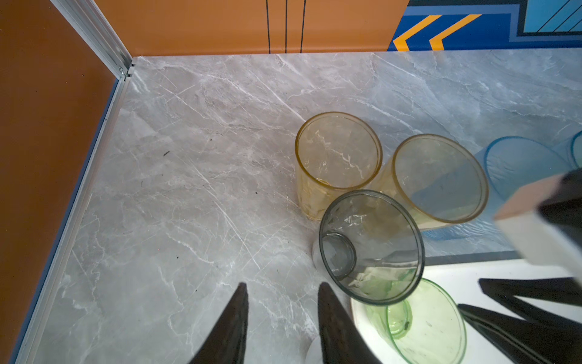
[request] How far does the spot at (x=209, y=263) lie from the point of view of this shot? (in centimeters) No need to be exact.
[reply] 29cm.
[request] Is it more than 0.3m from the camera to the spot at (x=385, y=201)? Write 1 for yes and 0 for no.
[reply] 0
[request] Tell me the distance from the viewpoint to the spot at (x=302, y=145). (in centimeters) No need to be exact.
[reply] 20cm.
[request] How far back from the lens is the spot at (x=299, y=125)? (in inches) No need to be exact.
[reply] 15in.
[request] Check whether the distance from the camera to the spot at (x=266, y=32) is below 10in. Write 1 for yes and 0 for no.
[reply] 0
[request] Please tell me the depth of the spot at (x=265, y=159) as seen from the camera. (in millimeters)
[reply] 350mm.
